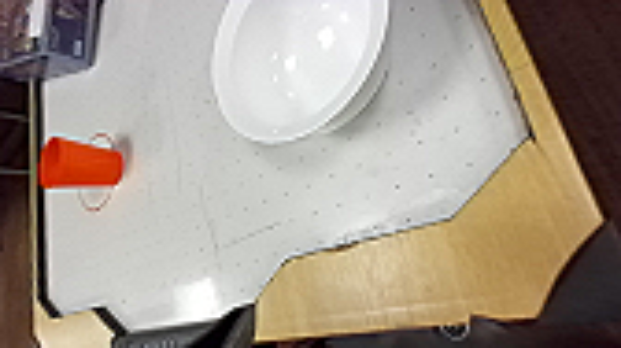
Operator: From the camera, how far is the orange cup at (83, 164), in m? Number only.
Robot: 0.415
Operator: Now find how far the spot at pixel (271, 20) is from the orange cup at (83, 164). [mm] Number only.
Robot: 306
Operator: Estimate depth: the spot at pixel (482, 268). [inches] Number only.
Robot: 7.9
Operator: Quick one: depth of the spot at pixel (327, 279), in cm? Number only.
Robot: 26.1
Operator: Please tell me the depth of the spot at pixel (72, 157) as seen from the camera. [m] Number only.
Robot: 0.406
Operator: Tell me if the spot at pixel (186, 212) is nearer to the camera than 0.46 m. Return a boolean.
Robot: True
